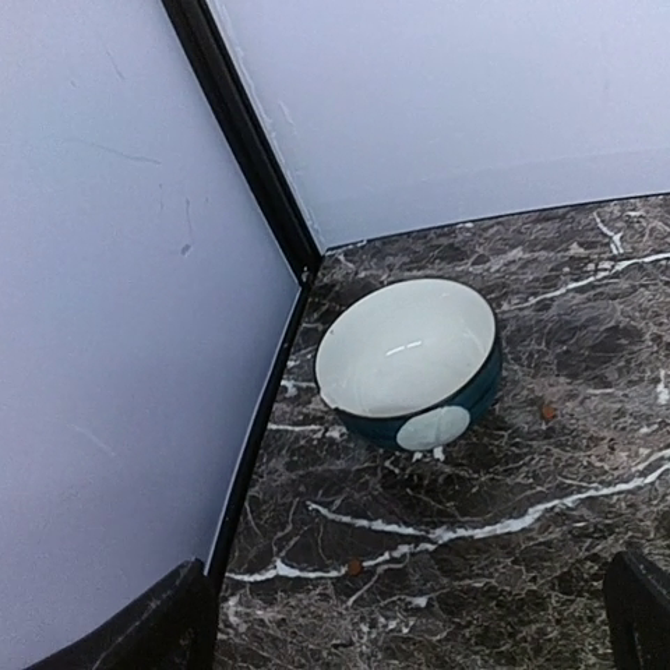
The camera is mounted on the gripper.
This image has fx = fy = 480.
Operator: Across, is the bowl bigger than 6 cm?
Robot: yes
